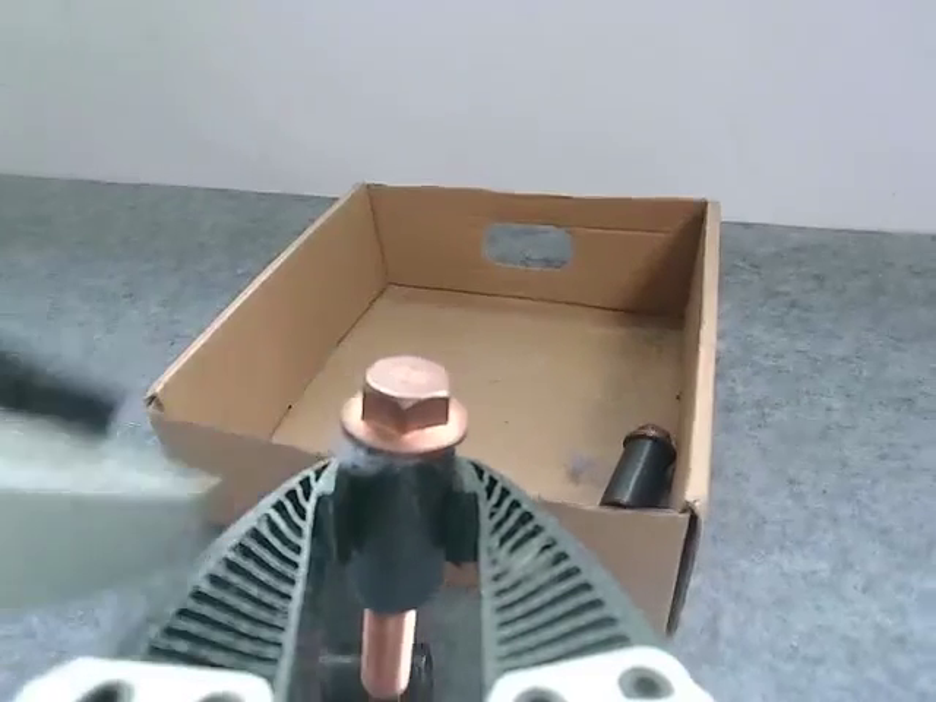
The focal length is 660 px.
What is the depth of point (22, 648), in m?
0.234
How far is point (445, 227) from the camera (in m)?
0.378
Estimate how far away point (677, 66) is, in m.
0.406
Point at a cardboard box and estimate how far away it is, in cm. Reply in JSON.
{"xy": [579, 351], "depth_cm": 35.5}
